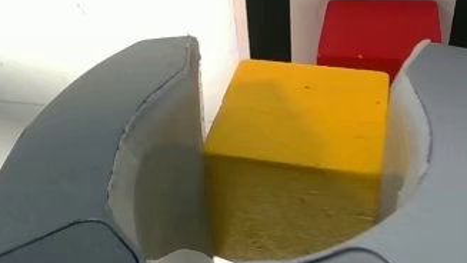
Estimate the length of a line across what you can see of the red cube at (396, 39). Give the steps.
Real size ≈ 3.9 cm
Endpoints: (320, 38), (439, 41)
Apparent size = √((439 − 320)² + (41 − 38)²) = 119 px
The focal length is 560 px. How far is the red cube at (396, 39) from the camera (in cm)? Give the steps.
Distance from the camera = focal length × real size ÷ apparent size = 560 × 3.9 ÷ 119 = 18.4 cm
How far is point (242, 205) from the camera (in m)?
0.12
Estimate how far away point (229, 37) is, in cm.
24.1
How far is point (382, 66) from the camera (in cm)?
18.1
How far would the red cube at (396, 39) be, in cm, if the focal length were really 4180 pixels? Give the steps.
Distance from the camera = focal length × real size ÷ apparent size = 4180 × 3.9 ÷ 119 = 137.0 cm
